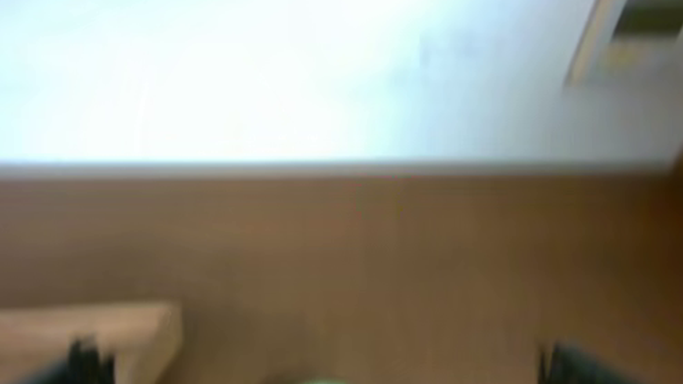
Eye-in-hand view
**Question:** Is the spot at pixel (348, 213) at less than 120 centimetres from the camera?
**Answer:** yes

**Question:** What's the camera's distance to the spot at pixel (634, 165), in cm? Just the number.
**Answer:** 68.9

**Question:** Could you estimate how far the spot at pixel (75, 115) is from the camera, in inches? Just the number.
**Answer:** 23.2

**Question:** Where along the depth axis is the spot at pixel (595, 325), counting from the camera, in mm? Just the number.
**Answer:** 473

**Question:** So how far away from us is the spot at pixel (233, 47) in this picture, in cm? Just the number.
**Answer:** 54.0

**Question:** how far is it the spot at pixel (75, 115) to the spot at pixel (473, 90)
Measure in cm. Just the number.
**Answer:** 53.3

